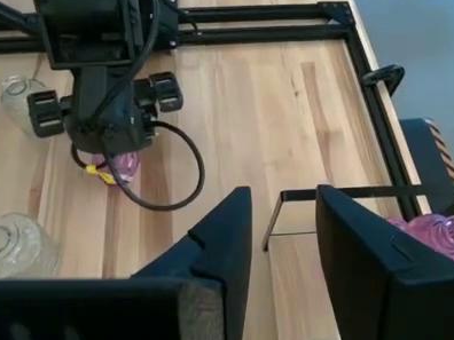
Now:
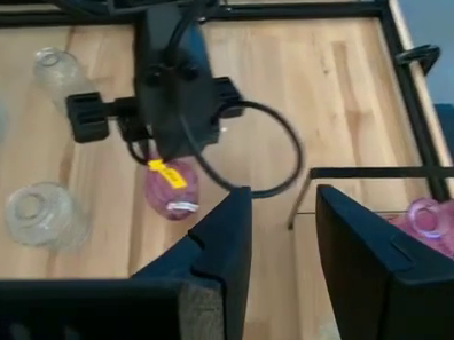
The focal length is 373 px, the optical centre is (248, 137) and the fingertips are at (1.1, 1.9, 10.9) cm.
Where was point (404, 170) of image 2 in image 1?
[373, 189]
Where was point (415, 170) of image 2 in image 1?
[384, 189]
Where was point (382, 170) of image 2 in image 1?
[351, 190]
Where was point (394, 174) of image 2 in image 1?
[364, 194]
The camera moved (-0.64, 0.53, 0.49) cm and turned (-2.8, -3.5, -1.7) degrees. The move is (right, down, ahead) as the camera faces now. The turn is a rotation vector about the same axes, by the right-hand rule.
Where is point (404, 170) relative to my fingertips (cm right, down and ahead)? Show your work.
In image 1: (373, 189)
Lens distortion: small
With the camera's turn undone = (373, 189) rotated by (2.8, 3.5, 1.7) degrees = (397, 176)
Shift in x = 397 - 404 = -7 px, too small to triangulate
Depth by eye ≈ 33.4 cm
Right of the camera = (x - centre x) · depth / focal length = (404 - 248) · 33.4 / 373 = 14.0 cm
Down from the camera = (y - centre y) · depth / focal length = (170 - 137) · 33.4 / 373 = 3.0 cm
From the fingertips = (right, down, depth) - fingertips = (14.0, 3.0, 33.4) - (1.1, 1.9, 10.9) = (12.9, 1.1, 22.5) cm
Between the fingers? no
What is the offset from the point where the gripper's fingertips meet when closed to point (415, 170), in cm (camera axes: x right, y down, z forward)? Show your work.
In image 1: (384, 189)
Lens distortion: small
With the camera's turn undone = (384, 189) rotated by (2.8, 3.5, 1.7) degrees = (408, 176)
Shift in x = 408 - 415 = -7 px, too small to triangulate
Depth by eye ≈ 33.4 cm
Right of the camera ≈ 15.1 cm
Down from the camera ≈ 2.9 cm
From the fingertips = (right, down, depth) - fingertips = (15.1, 2.9, 33.4) - (1.1, 1.9, 10.9) = (14.0, 1.0, 22.5) cm
Between the fingers? no
